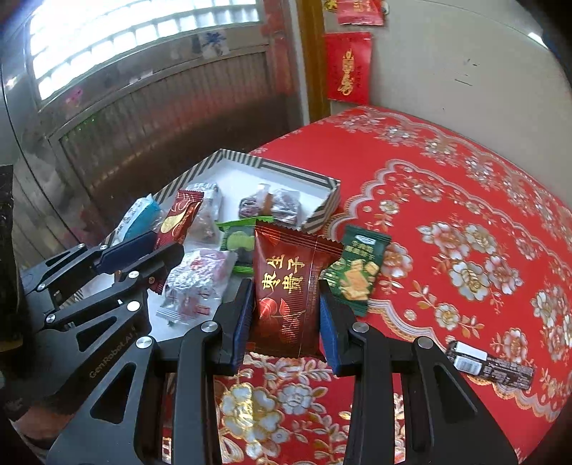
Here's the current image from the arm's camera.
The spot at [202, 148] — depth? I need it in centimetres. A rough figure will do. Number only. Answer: 54
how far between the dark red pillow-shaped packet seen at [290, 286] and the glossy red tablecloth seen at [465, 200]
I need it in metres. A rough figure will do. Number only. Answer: 0.32
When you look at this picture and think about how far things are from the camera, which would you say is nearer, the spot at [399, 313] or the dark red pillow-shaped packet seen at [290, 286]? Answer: dark red pillow-shaped packet seen at [290, 286]
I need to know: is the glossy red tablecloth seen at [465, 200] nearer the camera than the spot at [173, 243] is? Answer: Nope
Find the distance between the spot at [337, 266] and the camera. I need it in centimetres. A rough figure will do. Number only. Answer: 20
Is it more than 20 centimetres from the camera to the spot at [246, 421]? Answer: Nope
